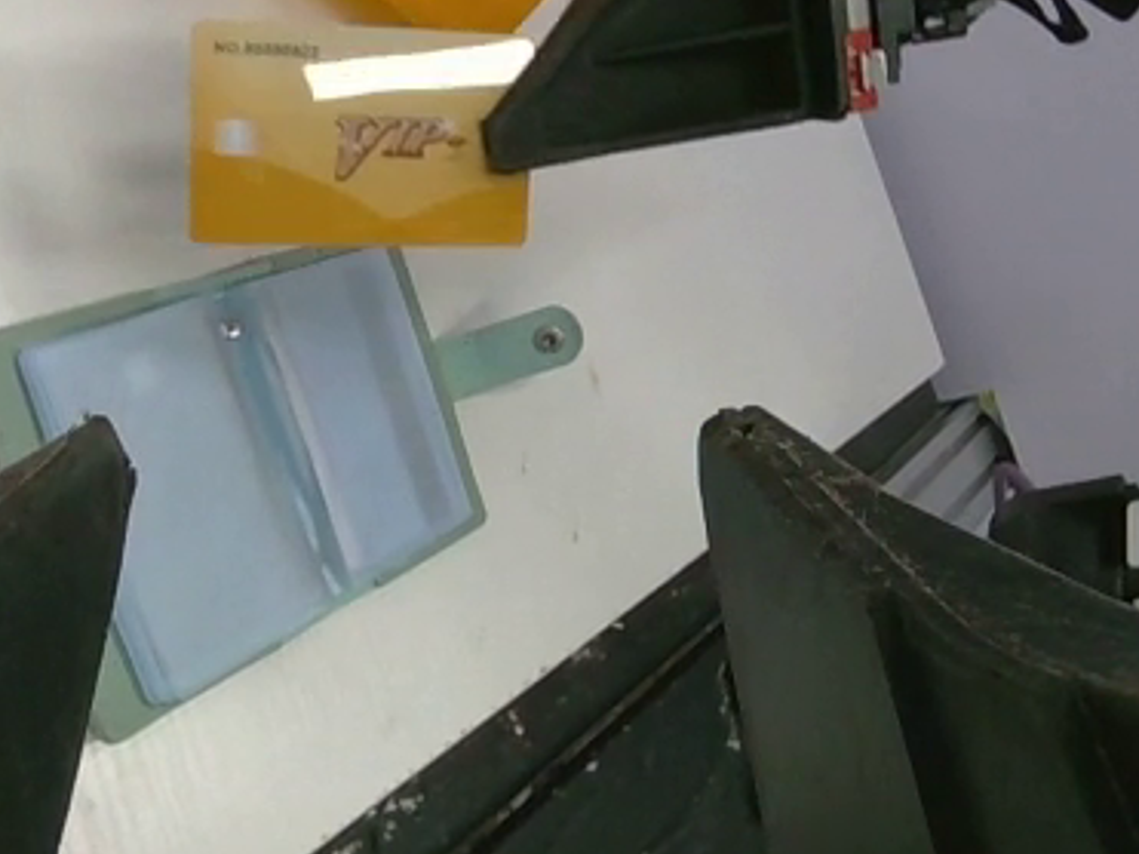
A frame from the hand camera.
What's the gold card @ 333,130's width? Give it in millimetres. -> Approximately 70 mm
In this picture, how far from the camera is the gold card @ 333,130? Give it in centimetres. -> Approximately 29.5 cm
